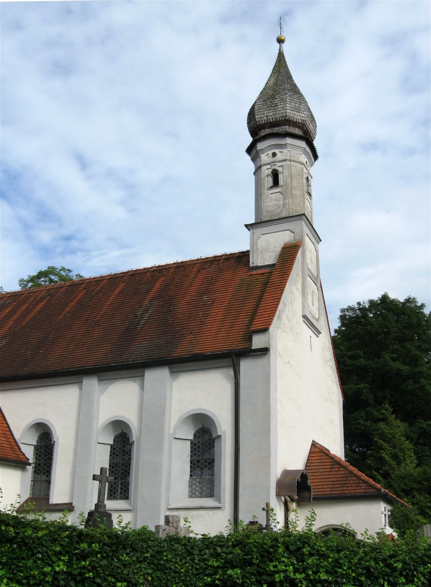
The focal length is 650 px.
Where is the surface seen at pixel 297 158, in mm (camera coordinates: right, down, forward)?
(2545, -4188, 20281)

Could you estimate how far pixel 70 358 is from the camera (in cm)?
1783

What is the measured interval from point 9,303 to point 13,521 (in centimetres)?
1405

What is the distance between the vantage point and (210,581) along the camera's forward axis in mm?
9070

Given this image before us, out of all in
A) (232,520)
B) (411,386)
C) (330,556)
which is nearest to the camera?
(330,556)

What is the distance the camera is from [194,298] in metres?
18.4

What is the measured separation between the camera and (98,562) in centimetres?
896

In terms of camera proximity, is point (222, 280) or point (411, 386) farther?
point (411, 386)

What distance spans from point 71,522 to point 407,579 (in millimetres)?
9491

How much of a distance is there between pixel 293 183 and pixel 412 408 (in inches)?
557

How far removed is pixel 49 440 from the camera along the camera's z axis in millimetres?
17453

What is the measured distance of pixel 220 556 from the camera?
9242mm

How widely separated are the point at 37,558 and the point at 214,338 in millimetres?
8128

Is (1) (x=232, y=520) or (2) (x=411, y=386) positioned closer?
(1) (x=232, y=520)

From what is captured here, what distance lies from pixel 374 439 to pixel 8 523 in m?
19.0

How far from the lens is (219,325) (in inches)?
659

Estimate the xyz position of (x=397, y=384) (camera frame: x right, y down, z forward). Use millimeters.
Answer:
(8243, 4113, 29438)

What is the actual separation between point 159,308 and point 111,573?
10175 mm

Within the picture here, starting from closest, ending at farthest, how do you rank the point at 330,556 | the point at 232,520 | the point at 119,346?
the point at 330,556 < the point at 232,520 < the point at 119,346

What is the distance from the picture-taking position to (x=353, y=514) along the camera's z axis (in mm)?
14641

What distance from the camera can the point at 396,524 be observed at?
1656 cm

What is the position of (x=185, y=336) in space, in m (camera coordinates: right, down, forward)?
(-0.77, 1.10, 16.83)

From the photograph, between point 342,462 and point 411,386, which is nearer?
point 342,462
